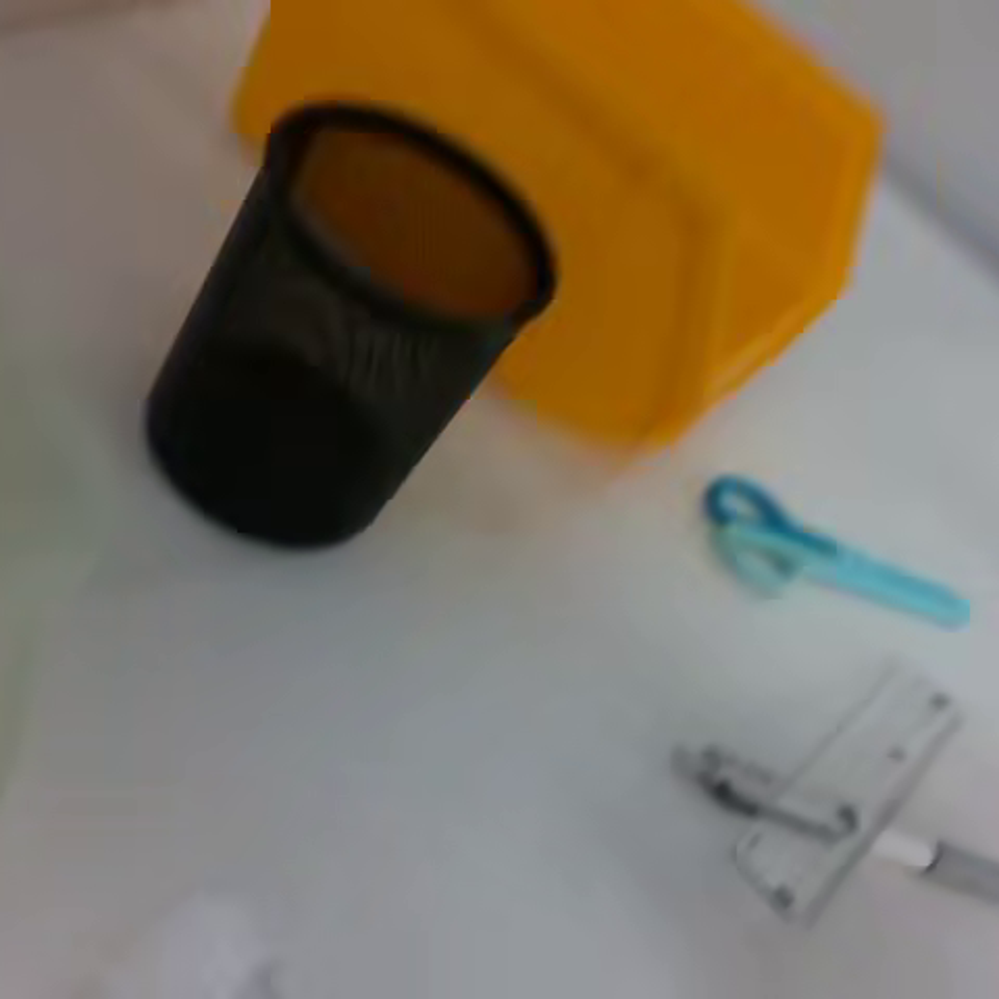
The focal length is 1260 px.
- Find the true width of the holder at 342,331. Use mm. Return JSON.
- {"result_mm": 78}
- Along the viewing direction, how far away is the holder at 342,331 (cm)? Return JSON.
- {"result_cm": 31.4}
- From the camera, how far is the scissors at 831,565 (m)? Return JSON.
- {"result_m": 0.477}
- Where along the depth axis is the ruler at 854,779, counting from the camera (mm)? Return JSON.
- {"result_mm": 414}
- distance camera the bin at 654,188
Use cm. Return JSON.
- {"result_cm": 38.4}
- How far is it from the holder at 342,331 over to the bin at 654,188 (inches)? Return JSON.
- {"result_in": 5.0}
